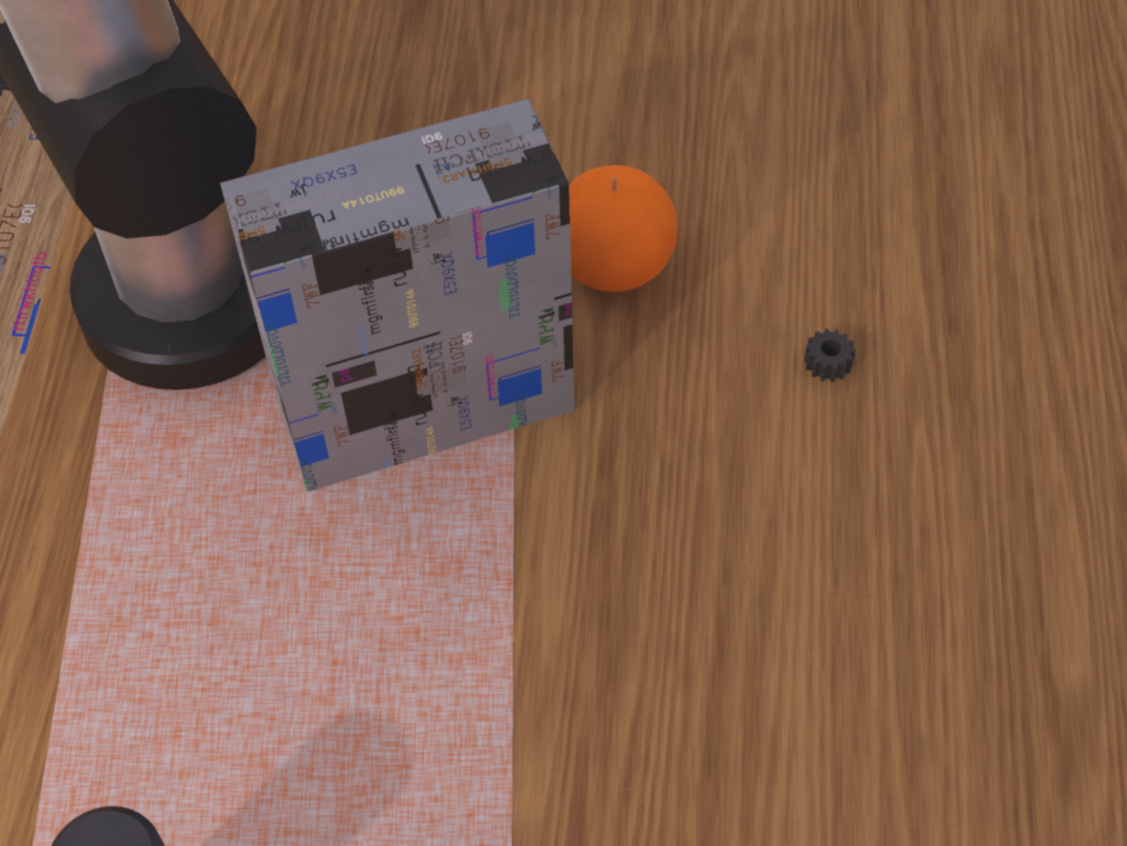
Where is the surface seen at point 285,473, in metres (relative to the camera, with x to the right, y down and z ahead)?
(-0.167, 0.030, 1.086)

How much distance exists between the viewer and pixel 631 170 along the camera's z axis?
1126 millimetres

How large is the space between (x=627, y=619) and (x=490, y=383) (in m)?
0.158

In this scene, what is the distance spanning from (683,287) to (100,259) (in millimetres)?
368

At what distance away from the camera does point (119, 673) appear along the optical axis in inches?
39.94

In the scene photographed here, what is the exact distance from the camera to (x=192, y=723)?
3.270ft

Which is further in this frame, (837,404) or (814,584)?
(837,404)

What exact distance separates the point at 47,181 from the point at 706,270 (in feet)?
4.189

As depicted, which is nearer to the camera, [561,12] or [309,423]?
[309,423]

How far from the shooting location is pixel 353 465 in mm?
1072

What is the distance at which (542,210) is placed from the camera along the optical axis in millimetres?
942

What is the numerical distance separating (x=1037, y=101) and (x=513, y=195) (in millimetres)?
484

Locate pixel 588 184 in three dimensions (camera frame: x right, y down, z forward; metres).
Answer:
(0.015, -0.147, 1.116)

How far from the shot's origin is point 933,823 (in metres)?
0.958

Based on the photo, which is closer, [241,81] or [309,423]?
[309,423]

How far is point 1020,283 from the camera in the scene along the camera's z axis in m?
1.157

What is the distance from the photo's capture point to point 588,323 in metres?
1.145
